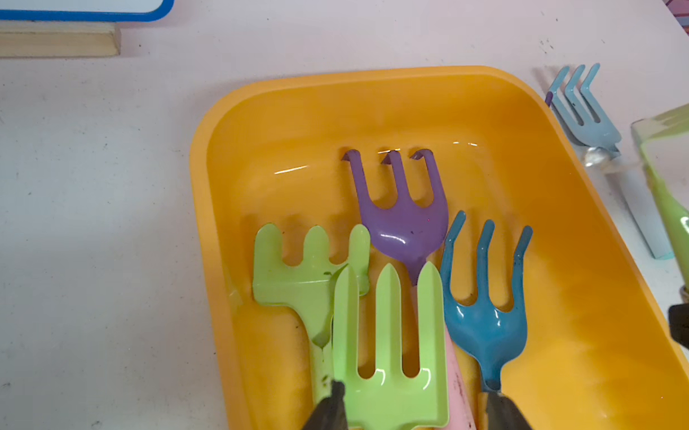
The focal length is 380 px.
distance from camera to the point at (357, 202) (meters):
0.287
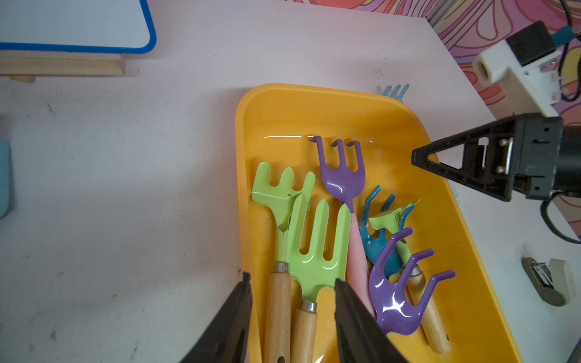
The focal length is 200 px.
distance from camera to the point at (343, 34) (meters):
0.421
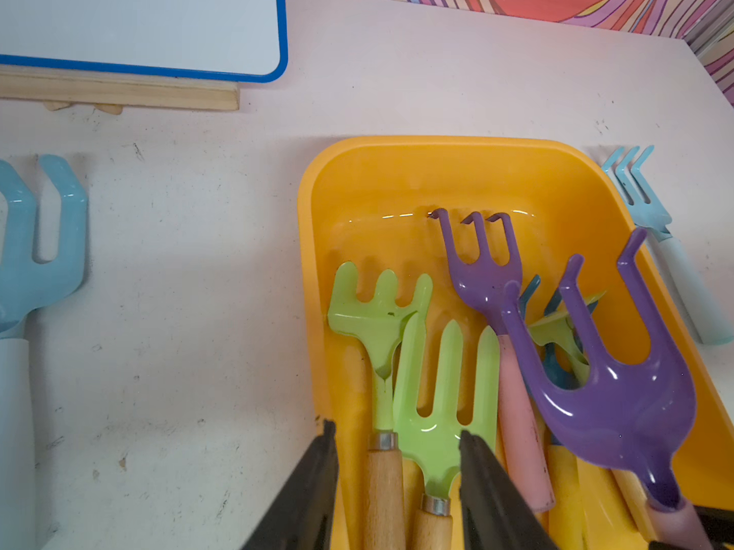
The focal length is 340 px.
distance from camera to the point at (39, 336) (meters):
0.215
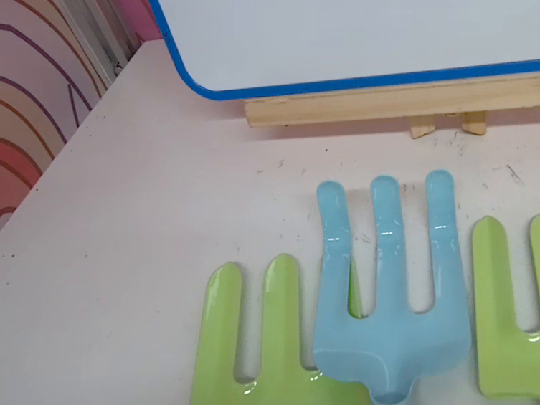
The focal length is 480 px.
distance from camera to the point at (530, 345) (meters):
0.170
